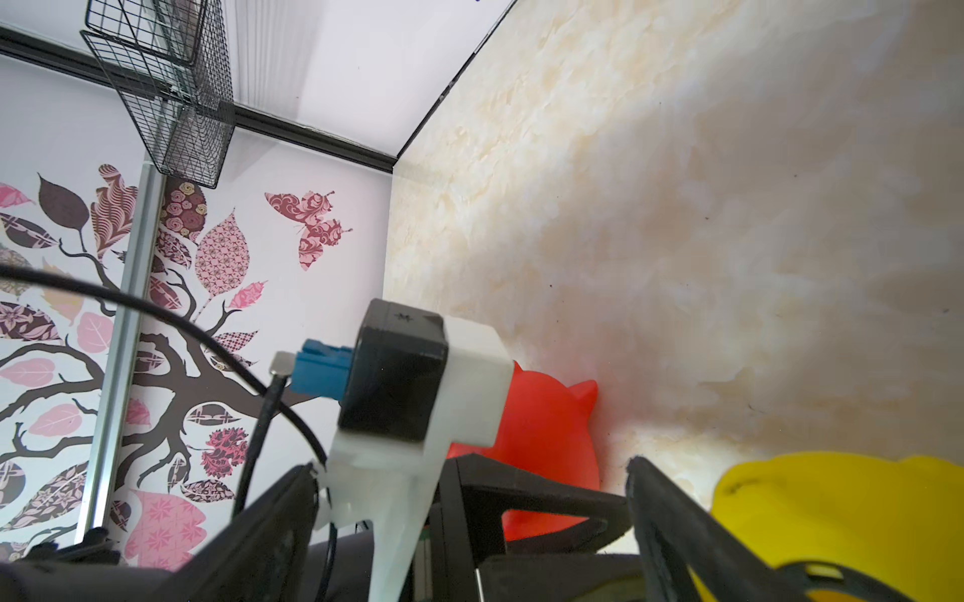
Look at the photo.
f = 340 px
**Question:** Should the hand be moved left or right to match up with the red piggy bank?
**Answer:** Right

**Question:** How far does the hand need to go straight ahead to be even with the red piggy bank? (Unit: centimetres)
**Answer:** ~8.2 cm

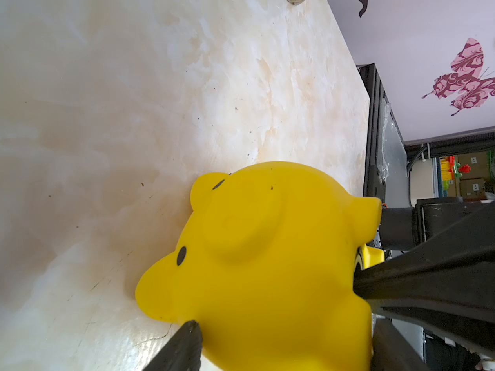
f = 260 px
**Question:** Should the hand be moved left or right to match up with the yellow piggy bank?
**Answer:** Left

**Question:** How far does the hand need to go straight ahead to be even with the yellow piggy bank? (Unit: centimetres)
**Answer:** ~1.4 cm

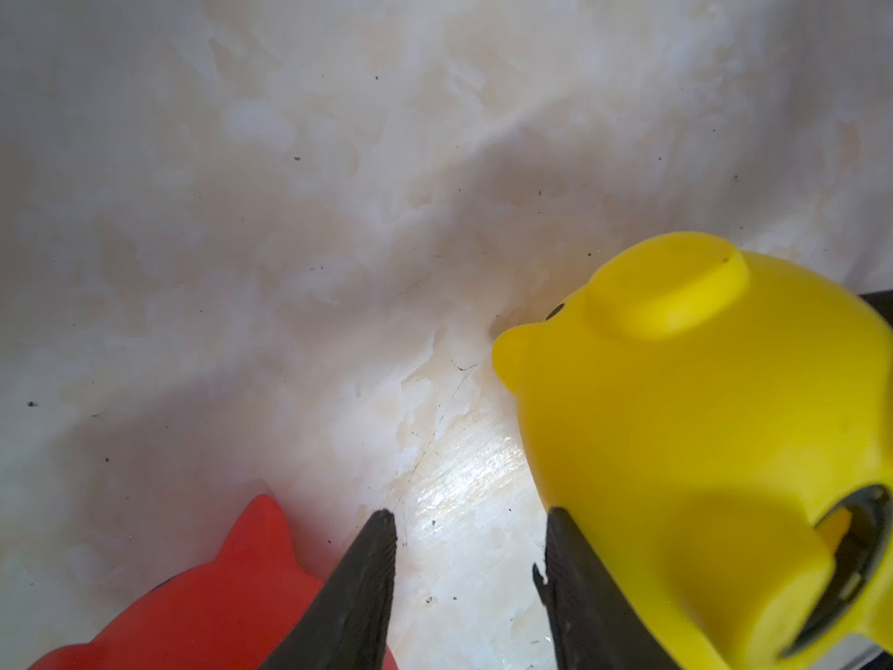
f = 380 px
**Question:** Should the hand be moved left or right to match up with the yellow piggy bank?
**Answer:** Right

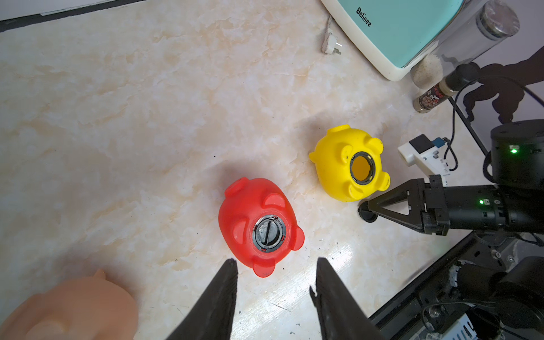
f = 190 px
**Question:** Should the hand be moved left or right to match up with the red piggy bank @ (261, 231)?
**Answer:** Left

